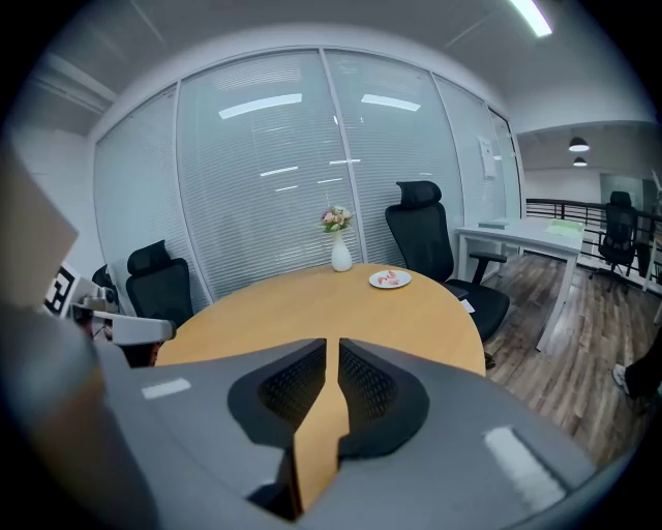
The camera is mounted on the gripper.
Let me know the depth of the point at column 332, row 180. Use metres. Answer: 0.919 metres
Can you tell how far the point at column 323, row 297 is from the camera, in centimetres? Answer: 55.4 centimetres
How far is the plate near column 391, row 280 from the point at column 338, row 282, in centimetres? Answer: 22.0 centimetres
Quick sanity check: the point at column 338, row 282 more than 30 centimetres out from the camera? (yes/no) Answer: yes
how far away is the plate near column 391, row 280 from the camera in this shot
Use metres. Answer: 0.567 metres
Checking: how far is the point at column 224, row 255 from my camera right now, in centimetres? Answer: 89.1 centimetres
